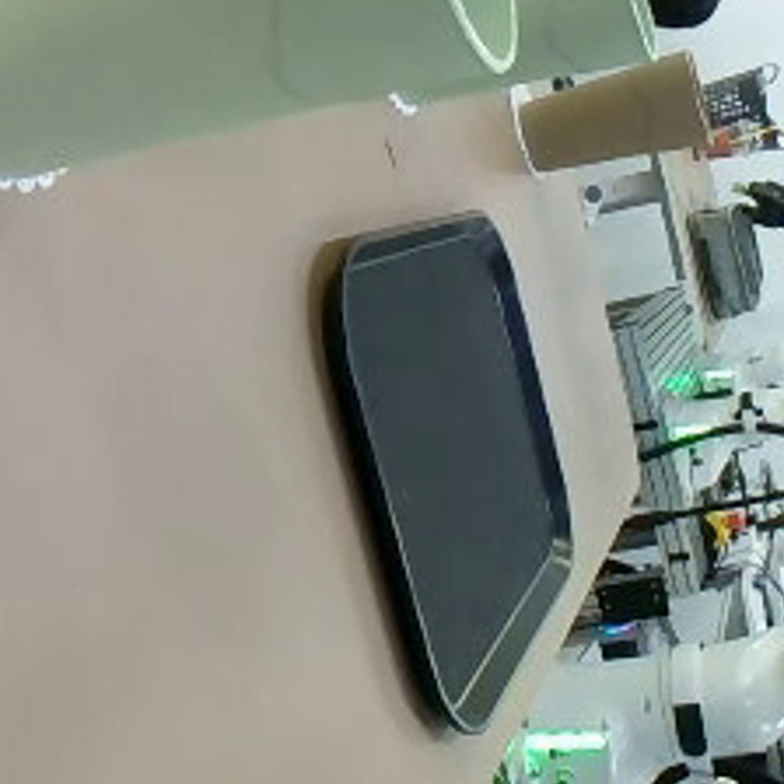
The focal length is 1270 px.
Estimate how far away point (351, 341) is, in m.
0.624
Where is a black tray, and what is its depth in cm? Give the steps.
Pixel: (428, 348)
Endpoints: (399, 231), (510, 676)
Span in pixels = sqrt((510 - 399)**2 + (676 - 231)**2) = 459 px
Physical span ~ 27.7 cm
Distance = focal length * physical span / span in pixels = 1270 * 27.7 / 459 = 76.6 cm
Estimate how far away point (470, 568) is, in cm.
74.9
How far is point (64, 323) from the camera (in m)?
0.385
